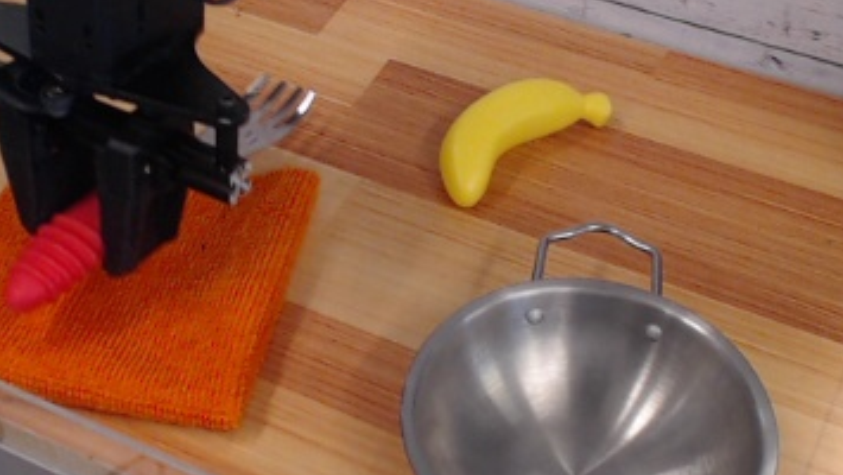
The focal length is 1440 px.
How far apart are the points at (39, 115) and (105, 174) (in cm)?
3.2
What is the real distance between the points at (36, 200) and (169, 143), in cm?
5.5
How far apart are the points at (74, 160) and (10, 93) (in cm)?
3.7
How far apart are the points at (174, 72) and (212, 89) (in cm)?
1.3
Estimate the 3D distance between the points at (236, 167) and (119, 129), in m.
0.04
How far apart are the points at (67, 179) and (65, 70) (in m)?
0.06
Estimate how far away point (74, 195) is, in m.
0.45
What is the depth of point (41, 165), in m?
0.43
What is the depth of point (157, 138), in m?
0.40
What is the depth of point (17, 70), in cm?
41.7
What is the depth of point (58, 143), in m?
0.44
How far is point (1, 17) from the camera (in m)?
0.42
